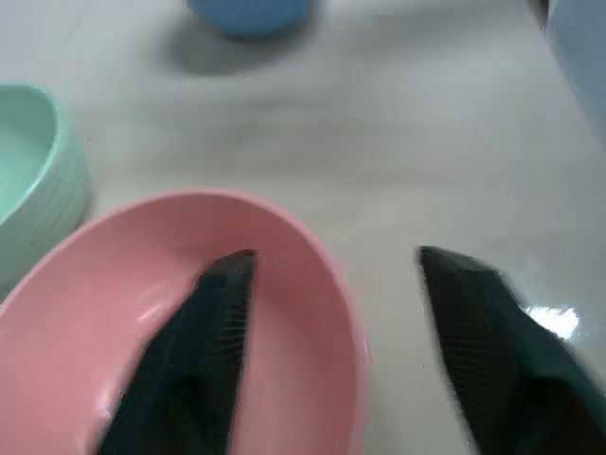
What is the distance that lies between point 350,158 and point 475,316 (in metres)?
0.16

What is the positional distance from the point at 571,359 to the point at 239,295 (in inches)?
2.39

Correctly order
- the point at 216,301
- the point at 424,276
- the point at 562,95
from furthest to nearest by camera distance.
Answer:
1. the point at 562,95
2. the point at 424,276
3. the point at 216,301

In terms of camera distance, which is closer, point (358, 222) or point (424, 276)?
point (424, 276)

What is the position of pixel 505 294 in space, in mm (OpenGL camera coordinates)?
(38, -12, -71)

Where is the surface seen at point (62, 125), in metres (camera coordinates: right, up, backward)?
(-0.131, 0.057, -0.202)

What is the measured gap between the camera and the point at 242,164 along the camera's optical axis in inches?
9.10

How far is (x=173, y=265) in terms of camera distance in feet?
0.60

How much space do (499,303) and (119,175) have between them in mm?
241

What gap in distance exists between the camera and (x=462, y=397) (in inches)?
3.03

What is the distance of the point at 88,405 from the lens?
163 millimetres

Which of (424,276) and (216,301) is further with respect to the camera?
(424,276)

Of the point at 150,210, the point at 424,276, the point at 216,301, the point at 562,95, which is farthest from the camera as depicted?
the point at 562,95

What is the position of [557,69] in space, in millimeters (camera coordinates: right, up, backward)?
(153, 98, -224)

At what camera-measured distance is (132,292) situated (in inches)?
7.12

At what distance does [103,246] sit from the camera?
0.17m

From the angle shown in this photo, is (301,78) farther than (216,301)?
Yes

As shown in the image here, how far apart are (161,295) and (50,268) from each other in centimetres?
4.8

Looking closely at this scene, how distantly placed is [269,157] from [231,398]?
17.5cm

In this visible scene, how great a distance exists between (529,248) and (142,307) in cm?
18.4

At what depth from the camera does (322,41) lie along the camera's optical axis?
277mm

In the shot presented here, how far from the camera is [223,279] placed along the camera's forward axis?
76 millimetres

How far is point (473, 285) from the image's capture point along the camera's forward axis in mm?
76
